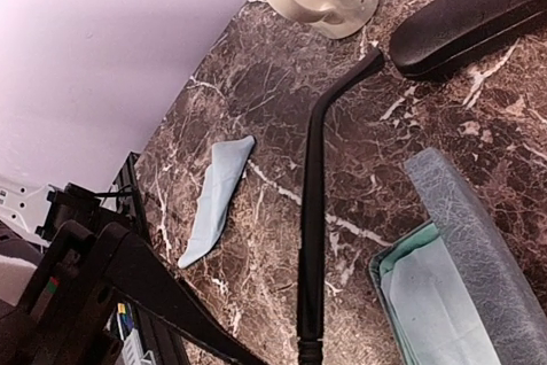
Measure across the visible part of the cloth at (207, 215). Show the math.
Real size ≈ 14.6 cm
Edge pixels: (189, 266), (235, 141)
Apparent size = √((235 − 189)² + (266 − 141)²) = 133 px
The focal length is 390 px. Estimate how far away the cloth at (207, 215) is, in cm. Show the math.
Depth = focal length × real size ÷ apparent size = 390 × 14.6 ÷ 133 = 42.8 cm
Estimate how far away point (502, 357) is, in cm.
11.9
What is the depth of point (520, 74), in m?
0.238
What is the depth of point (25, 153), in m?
0.632
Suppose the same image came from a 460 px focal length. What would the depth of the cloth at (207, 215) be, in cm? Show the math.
Depth = focal length × real size ÷ apparent size = 460 × 14.6 ÷ 133 = 50.5 cm
